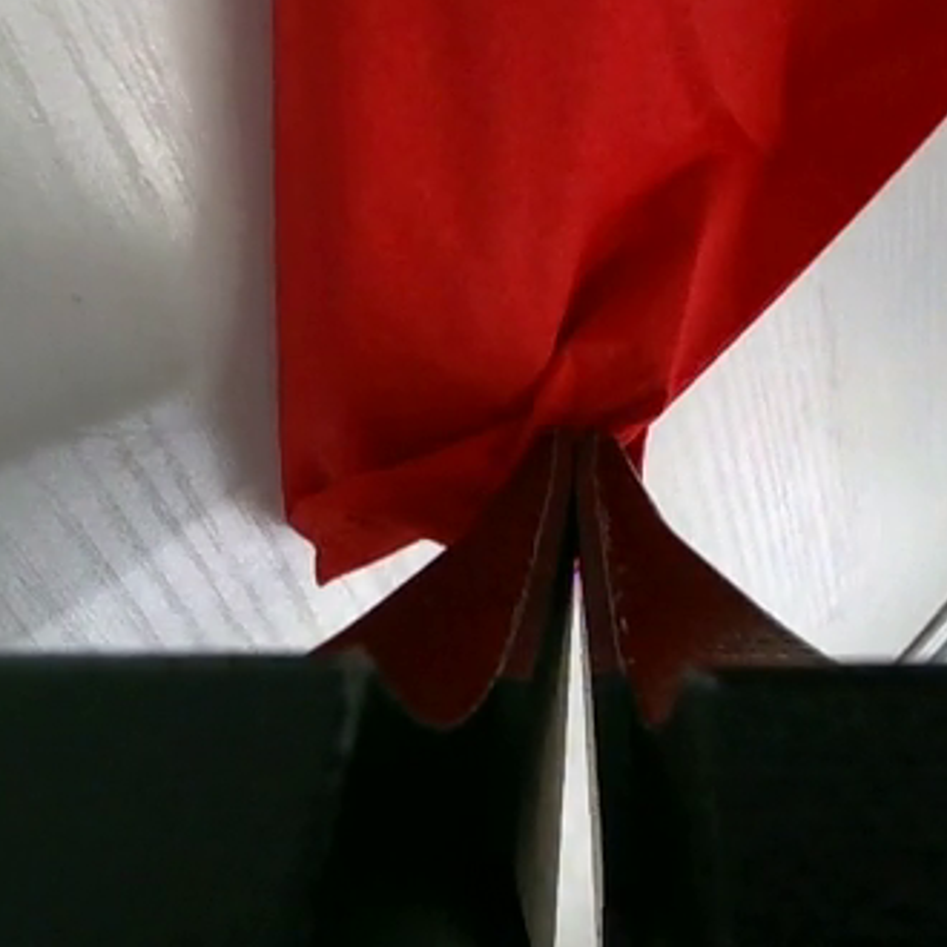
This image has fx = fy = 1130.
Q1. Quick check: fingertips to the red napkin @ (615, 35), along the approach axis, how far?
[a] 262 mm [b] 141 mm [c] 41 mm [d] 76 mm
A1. [c] 41 mm

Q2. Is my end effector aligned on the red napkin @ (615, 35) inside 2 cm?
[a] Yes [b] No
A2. [b] No

